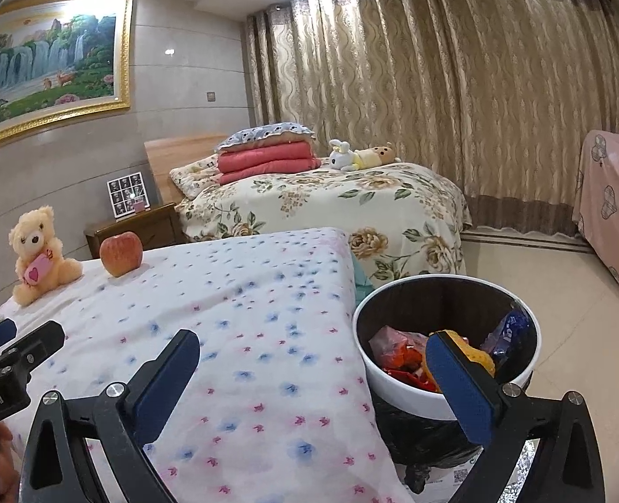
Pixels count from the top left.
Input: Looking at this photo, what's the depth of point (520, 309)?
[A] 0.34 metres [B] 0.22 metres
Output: B
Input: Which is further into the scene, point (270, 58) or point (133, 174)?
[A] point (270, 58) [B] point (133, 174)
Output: A
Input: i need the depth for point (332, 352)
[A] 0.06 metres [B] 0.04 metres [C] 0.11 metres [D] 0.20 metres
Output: D
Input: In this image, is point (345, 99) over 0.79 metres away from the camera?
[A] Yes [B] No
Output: A
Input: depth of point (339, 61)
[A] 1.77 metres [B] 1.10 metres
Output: A
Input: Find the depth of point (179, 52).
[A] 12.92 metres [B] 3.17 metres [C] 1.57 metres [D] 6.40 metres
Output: C
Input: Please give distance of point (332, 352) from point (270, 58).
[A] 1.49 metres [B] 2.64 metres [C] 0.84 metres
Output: B
